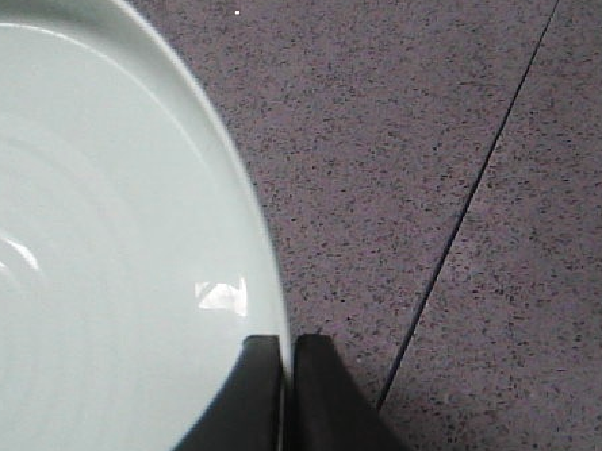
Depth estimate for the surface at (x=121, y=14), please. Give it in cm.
15.8 cm
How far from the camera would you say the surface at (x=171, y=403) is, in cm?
15.3 cm
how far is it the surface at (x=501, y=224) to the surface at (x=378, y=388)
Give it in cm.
10.8 cm
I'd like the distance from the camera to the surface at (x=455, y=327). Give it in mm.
304 mm
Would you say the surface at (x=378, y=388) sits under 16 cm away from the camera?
No
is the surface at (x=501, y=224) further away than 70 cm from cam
No
